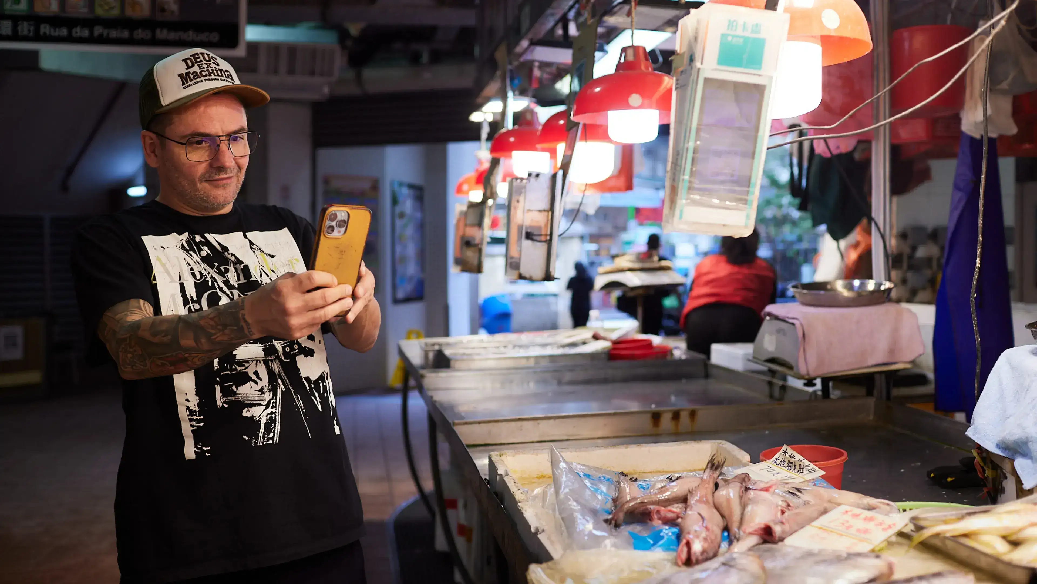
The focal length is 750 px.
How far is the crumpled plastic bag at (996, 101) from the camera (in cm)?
274.0
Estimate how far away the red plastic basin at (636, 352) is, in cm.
372.7
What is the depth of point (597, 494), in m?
1.319
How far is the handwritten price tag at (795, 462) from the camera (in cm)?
150.8
